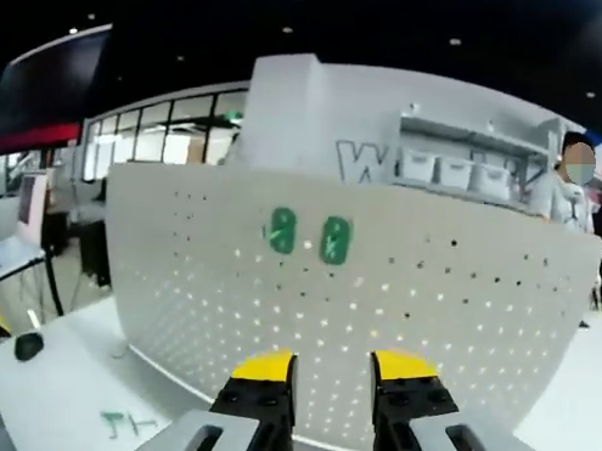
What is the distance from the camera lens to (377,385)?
74 mm

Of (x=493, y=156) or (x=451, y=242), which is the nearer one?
(x=451, y=242)

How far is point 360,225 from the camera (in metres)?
0.22

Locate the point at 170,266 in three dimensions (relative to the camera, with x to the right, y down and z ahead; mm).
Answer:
(-178, 54, 316)

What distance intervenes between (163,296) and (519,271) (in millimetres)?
440

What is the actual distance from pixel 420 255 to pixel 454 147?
8.478 ft

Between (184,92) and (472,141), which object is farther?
(184,92)

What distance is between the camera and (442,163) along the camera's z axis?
5.923ft

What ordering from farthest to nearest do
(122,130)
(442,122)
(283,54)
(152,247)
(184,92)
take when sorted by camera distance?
(122,130) → (184,92) → (283,54) → (442,122) → (152,247)

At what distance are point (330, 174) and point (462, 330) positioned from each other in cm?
265.8

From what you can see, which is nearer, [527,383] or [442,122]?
[527,383]

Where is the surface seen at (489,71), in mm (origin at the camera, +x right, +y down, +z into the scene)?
(1835, -1617, 1735)

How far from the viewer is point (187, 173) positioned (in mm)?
285

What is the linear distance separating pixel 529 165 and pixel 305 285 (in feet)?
9.92

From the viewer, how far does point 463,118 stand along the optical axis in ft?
7.04

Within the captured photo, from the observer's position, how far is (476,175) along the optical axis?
1713mm

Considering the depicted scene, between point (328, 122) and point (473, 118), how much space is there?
5.258 feet

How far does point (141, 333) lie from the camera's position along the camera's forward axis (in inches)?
15.14

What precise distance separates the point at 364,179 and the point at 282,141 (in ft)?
3.12

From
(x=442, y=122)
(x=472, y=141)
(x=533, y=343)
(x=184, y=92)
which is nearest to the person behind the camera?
(x=533, y=343)

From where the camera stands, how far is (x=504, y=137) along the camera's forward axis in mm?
1619

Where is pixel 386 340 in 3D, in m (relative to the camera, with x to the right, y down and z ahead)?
(0.081, 0.114, 0.224)

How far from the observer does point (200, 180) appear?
279 mm
